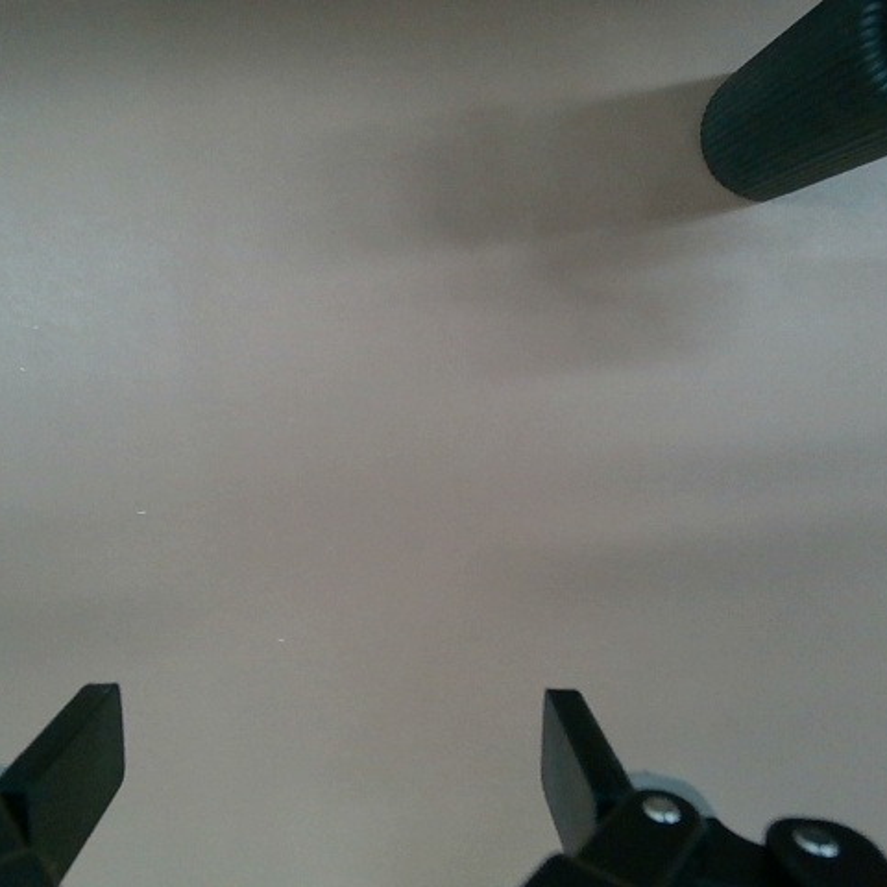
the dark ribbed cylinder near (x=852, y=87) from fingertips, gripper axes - 0.253 metres to the right, 0.220 metres up, 0.226 metres forward
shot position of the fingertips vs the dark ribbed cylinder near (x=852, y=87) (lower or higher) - lower
